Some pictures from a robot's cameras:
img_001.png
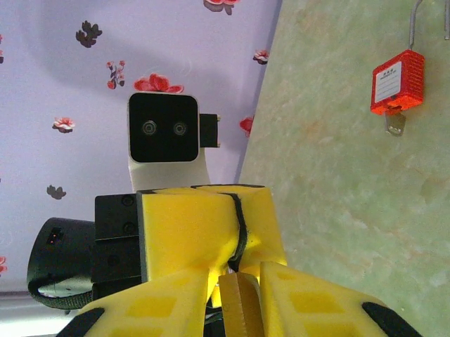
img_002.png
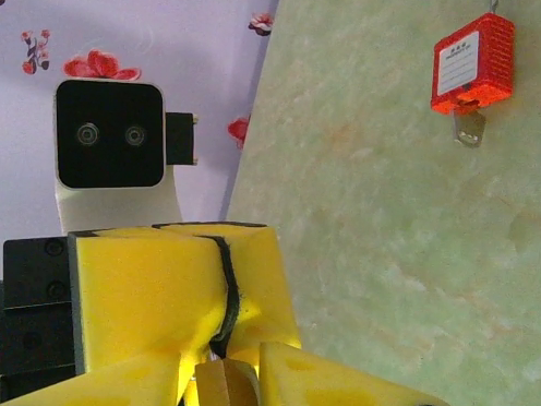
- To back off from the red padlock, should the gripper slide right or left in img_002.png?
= left
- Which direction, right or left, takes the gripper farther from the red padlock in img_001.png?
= left
